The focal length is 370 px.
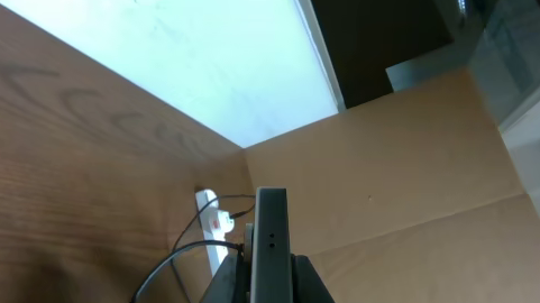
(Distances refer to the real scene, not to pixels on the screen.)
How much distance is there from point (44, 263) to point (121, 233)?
0.15 metres

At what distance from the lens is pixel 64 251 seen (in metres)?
0.45

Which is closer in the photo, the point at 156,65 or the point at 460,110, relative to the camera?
the point at 156,65

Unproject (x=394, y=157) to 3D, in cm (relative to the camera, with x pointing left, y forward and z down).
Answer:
(-38.2, 111.1, 1.9)

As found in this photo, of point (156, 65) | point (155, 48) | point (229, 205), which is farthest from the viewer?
point (229, 205)

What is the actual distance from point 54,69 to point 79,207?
0.685ft

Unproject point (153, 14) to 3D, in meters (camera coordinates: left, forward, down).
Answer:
(0.183, 0.570, -0.216)

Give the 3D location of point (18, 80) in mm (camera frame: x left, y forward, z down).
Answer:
(323, 470, -92)

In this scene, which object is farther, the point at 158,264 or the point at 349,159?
the point at 349,159

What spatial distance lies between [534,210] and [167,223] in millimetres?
945

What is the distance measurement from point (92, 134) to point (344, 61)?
0.72 m

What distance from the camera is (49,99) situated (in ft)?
1.68

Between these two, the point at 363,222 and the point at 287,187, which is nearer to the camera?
the point at 363,222

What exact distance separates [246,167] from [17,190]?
888 millimetres

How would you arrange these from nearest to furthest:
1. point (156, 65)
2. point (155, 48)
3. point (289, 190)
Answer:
point (155, 48) < point (156, 65) < point (289, 190)

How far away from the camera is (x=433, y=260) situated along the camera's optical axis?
1016 mm

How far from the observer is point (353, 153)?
1.16 m

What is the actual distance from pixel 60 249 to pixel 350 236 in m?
0.83

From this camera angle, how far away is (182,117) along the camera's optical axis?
92.3 centimetres

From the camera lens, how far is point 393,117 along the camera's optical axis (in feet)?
3.74

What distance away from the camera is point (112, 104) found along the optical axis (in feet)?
2.14

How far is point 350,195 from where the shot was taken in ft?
3.71

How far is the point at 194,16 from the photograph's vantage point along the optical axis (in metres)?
0.60
